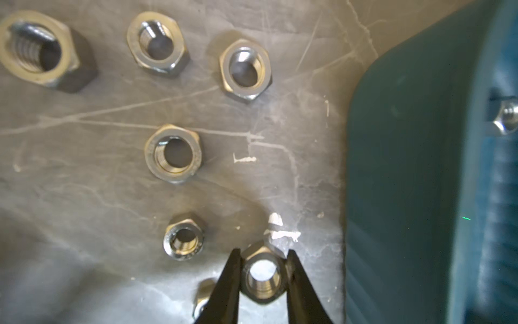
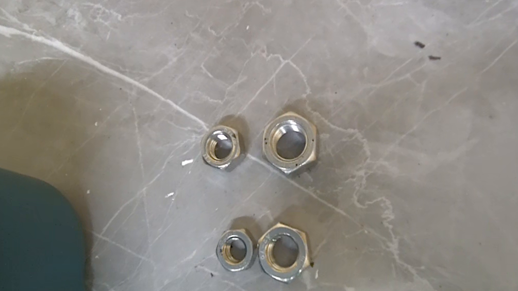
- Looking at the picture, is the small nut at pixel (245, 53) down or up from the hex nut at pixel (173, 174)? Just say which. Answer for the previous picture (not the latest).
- Up
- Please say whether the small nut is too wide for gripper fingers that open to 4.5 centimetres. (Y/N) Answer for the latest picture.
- N
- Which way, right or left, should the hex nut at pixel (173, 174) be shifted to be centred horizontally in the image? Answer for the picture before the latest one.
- Right
